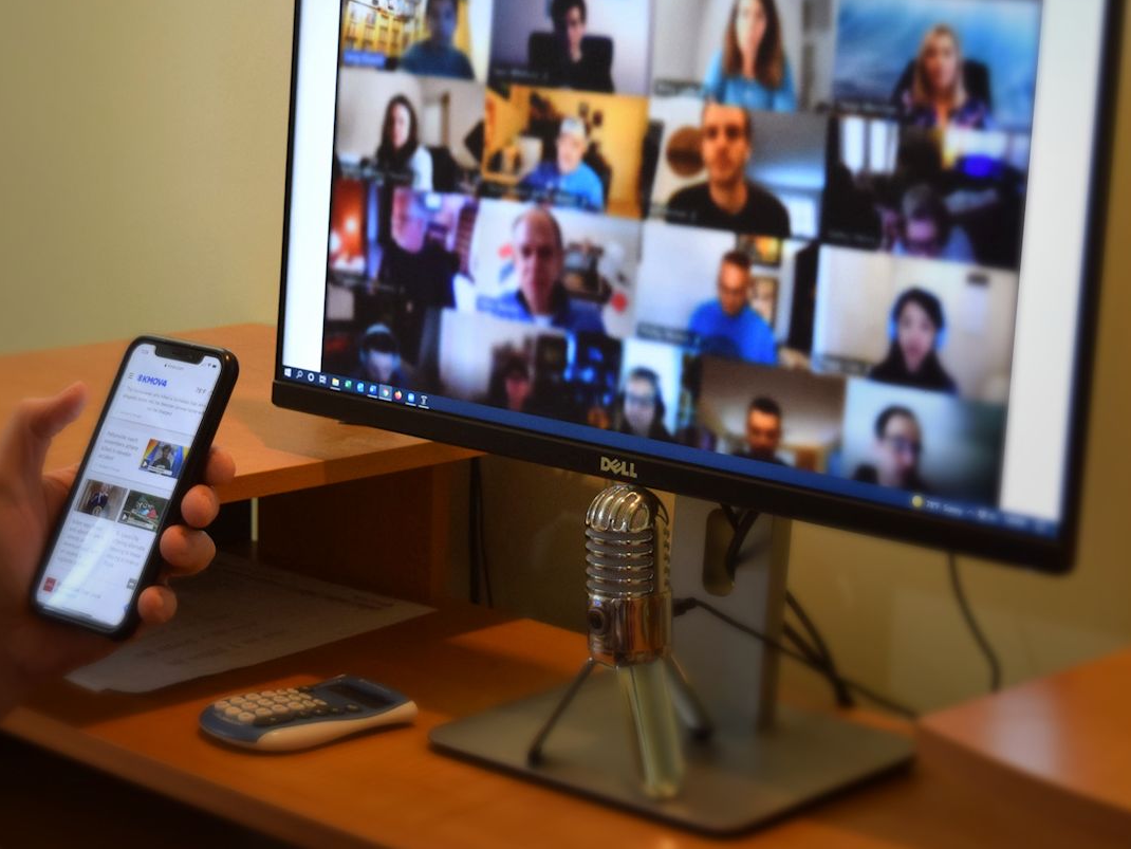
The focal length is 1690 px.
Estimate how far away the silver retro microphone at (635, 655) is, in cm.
91.1
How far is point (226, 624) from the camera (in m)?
1.130
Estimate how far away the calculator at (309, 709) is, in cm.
94.3
